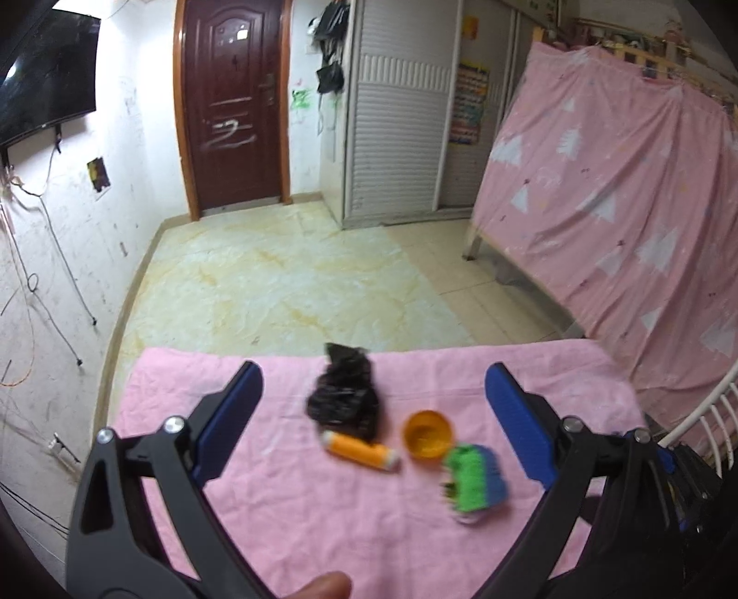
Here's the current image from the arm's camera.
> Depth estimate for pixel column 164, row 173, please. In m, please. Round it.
about 1.67 m
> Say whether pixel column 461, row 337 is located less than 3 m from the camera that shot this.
yes
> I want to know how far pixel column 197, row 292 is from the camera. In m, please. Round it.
about 1.39 m
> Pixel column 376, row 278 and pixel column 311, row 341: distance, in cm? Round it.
about 56 cm
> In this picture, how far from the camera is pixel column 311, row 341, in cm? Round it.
about 123 cm
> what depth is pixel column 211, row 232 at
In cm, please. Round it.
about 189 cm
